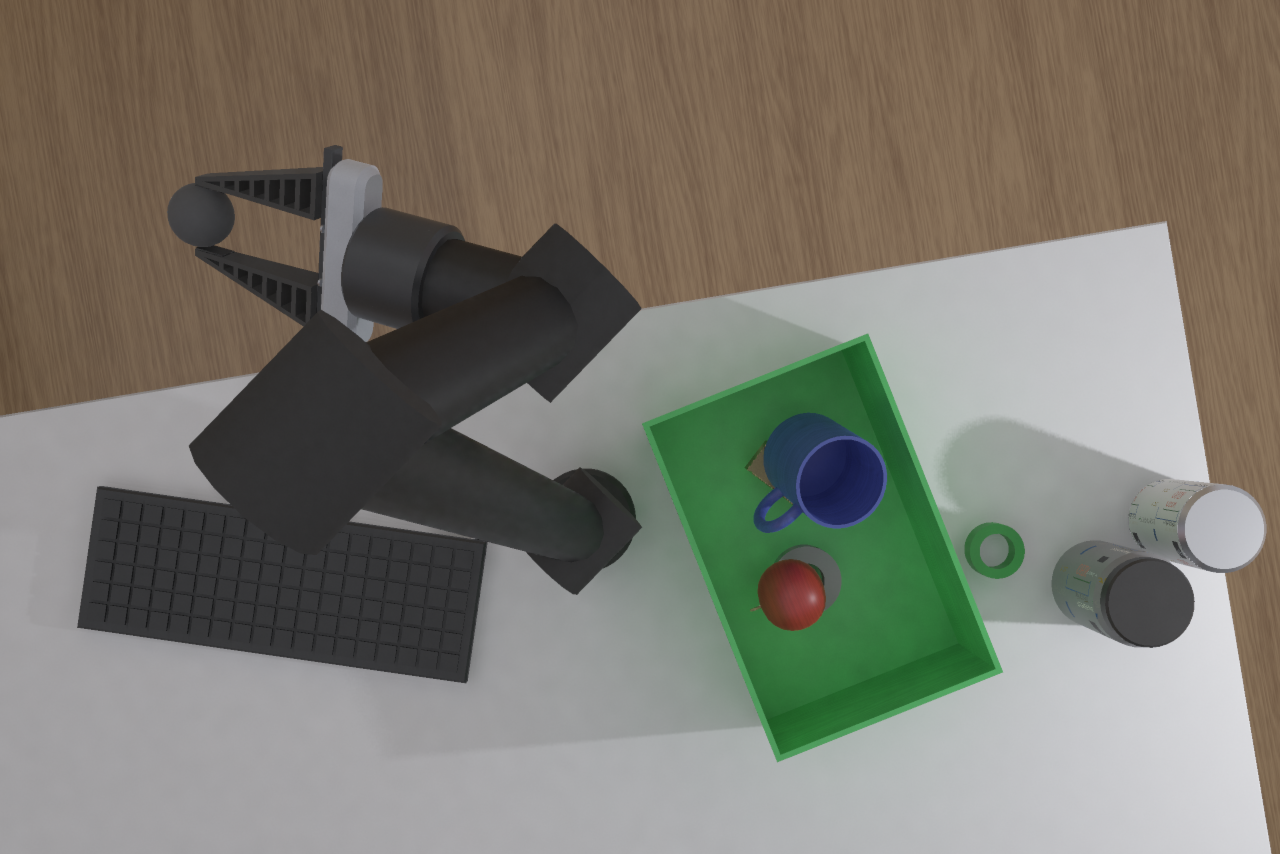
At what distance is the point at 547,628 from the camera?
1.114 meters

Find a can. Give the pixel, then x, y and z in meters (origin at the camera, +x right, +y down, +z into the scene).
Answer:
[1198, 524], at (0.463, 0.081, 1.004)

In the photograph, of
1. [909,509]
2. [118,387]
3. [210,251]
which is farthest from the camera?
[118,387]

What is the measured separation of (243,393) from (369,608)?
63.7 cm

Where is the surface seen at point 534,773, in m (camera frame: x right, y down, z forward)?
(-0.097, 0.319, 1.114)

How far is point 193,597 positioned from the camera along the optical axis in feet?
3.609

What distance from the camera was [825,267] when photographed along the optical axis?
200.2 cm

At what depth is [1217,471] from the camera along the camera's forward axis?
2.003m

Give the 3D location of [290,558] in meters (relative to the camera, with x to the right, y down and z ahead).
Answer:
(-0.317, 0.119, 1.097)

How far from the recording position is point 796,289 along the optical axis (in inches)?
43.84

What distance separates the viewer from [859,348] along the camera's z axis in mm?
1028

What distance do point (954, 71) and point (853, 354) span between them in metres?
1.125

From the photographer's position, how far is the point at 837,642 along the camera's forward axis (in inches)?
43.75

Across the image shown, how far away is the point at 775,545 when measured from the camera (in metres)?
1.111

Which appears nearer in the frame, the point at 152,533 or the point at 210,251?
the point at 210,251

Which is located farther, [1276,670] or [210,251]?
[1276,670]

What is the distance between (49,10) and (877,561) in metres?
1.697

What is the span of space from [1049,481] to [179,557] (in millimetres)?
799
